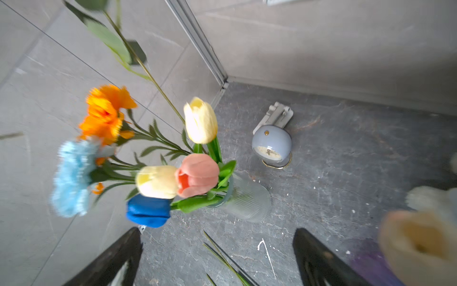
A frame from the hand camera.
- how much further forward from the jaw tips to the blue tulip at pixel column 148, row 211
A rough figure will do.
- Looks like 0.05 metres.
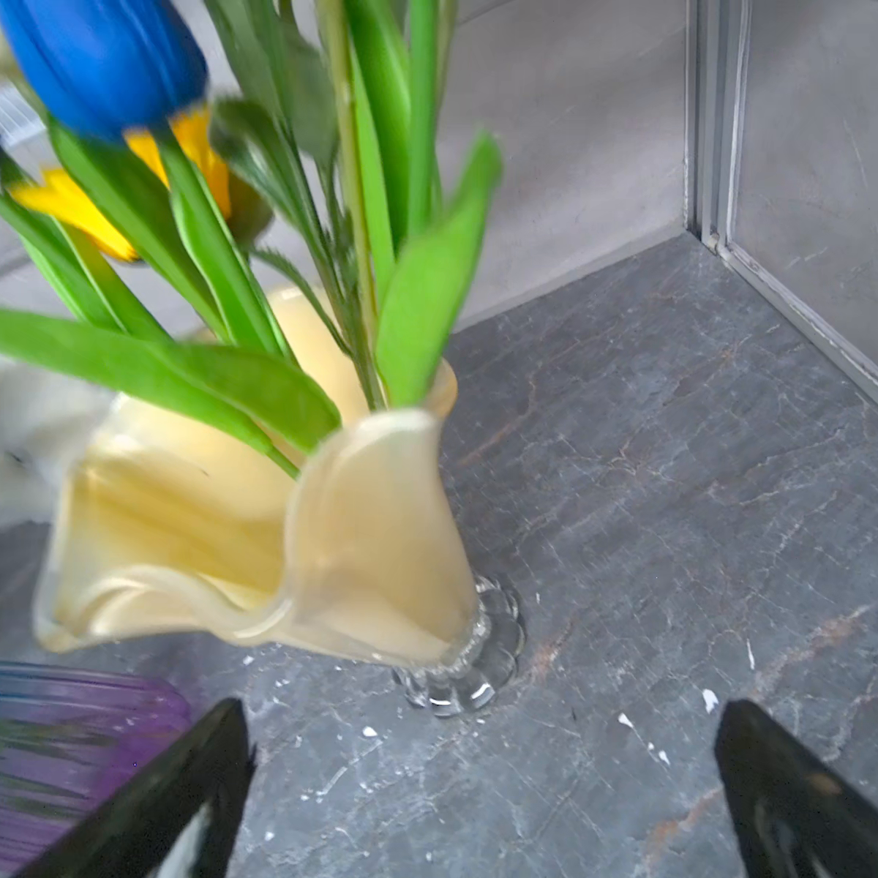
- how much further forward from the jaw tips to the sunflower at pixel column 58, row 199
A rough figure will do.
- Looks like 0.10 metres.
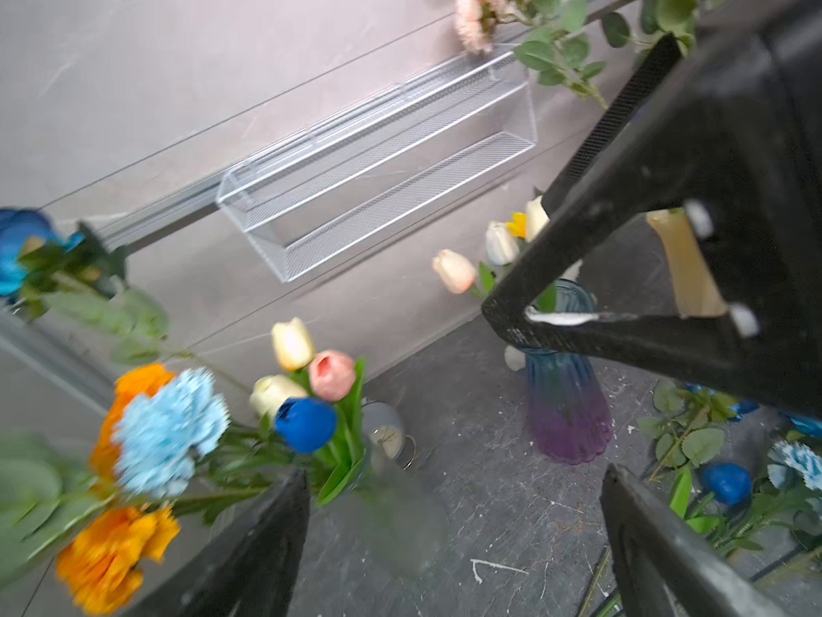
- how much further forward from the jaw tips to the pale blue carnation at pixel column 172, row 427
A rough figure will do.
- Looks like 0.09 metres.
